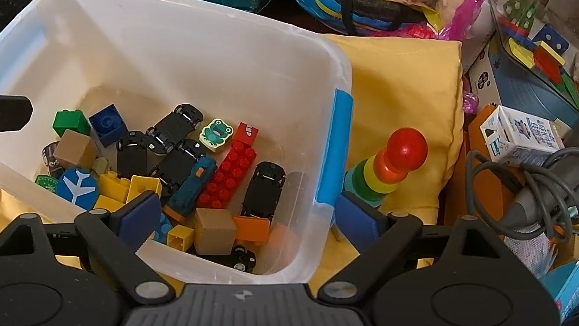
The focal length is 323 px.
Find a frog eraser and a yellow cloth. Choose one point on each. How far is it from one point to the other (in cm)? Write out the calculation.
Frog eraser: pixel (215, 132), depth ≈ 30.4 cm
Yellow cloth: pixel (402, 81), depth ≈ 30.9 cm
Gap across the image ≈ 20.0 cm
Depth gap = 30.9 − 30.4 = 0.5 cm
Straight-line distance = √(gap across the image² + depth gap²) = √(20.0² + 0.5²) = 20.0 cm
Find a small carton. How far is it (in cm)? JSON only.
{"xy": [523, 133], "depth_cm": 22.0}
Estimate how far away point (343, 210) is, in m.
0.117
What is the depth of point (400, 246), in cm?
7.2
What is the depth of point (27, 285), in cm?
4.8
